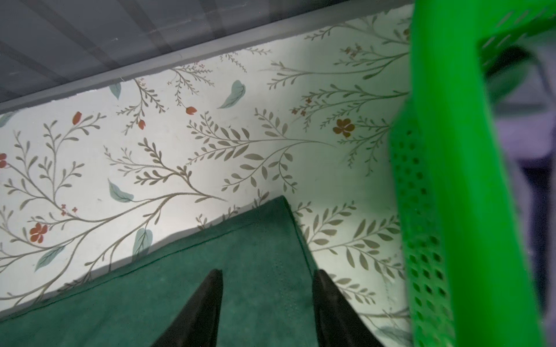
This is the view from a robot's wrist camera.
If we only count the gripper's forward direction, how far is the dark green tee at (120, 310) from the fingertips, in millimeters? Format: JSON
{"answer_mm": 26}
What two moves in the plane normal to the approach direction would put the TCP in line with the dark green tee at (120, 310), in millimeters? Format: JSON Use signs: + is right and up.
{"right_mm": -110, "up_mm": -67}
